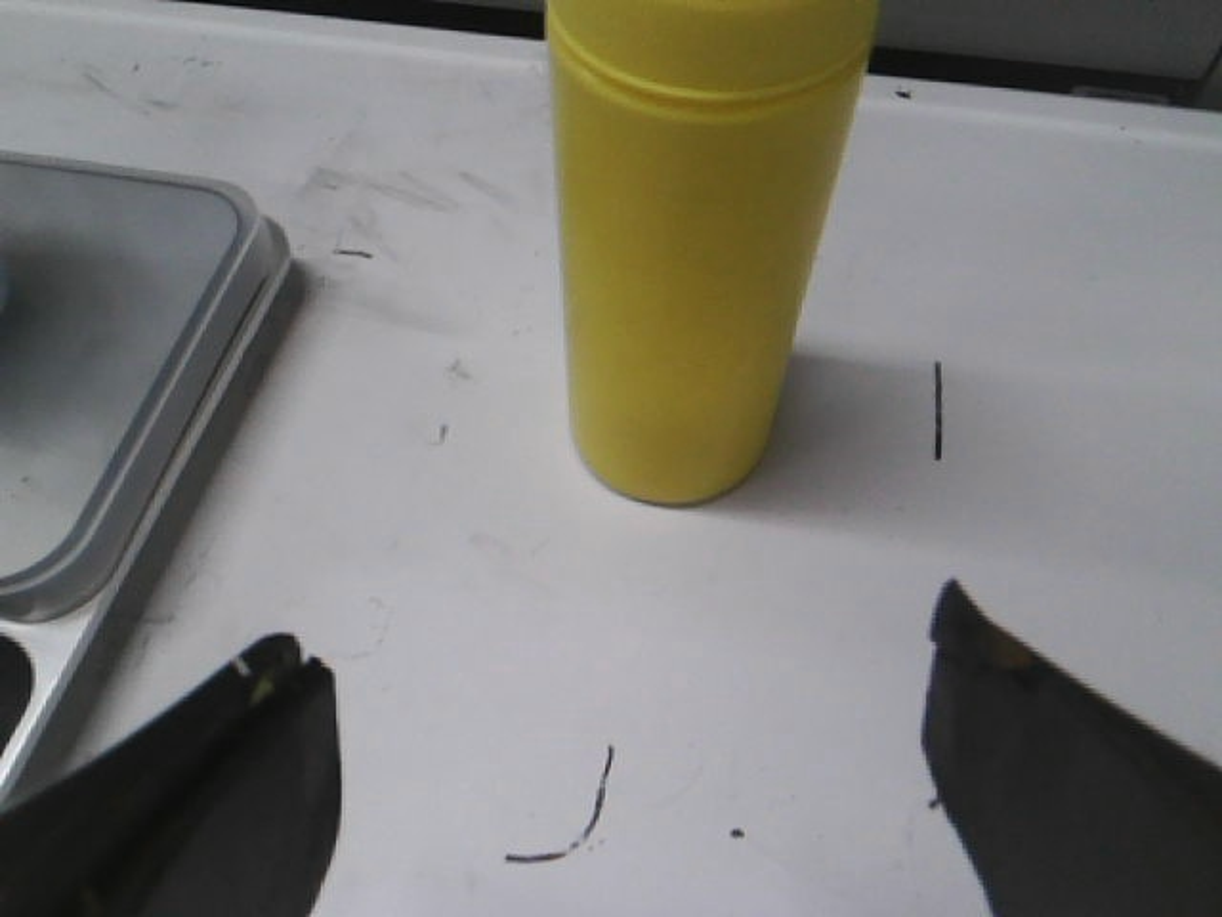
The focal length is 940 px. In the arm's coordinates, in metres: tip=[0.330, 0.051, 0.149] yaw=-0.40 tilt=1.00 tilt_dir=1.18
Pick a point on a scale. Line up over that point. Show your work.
Scale: at (146, 291)
Where the gripper would land: (639, 911)
Error right in the picture ~ -0.143 m
Error up in the picture ~ 0.160 m
Picture right, in the arm's axes = (cos(yaw), sin(yaw)) = (cos(-0.40), sin(-0.40)) = (0.921, -0.389)
Picture up, in the arm's axes = (-sin(yaw), cos(yaw)) = (0.389, 0.921)
Move = error right * picture right + error up * picture up = -0.143 * (0.921, -0.389) + 0.160 * (0.389, 0.921) = (-0.069, 0.203) m
New position = tip + move = (0.330, 0.051) + (-0.069, 0.203) = (0.261, 0.254) m
Distance to move = sqrt((-0.069)**2 + 0.203**2) = 0.214 m
Lined up to begin with (within 0.02 m)? 0.214 >= 0.02, so no
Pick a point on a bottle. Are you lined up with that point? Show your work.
Bottle: at (701, 113)
Where the gripper would land: (639, 911)
Error right in the picture ~ 0.014 m
Error up in the picture ~ 0.099 m
Picture right, in the arm's axes = (cos(yaw), sin(yaw)) = (cos(-0.40), sin(-0.40)) = (0.921, -0.389)
Picture up, in the arm's axes = (-sin(yaw), cos(yaw)) = (0.389, 0.921)
Move = error right * picture right + error up * picture up = 0.014 * (0.921, -0.389) + 0.099 * (0.389, 0.921) = (0.051, 0.086) m
New position = tip + move = (0.330, 0.051) + (0.051, 0.086) = (0.381, 0.137) m
Distance to move = sqrt(0.051**2 + 0.086**2) = 0.100 m
Lined up (within 0.02 m)? 0.100 >= 0.02, so no
